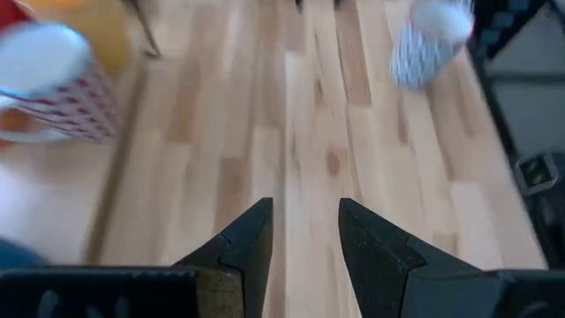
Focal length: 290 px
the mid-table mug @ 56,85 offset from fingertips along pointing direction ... 152 mm.
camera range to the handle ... 298 mm.
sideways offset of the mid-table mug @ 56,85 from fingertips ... Left by 206 mm.
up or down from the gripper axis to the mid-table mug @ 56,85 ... Up.
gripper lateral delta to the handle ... Left by 263 mm.
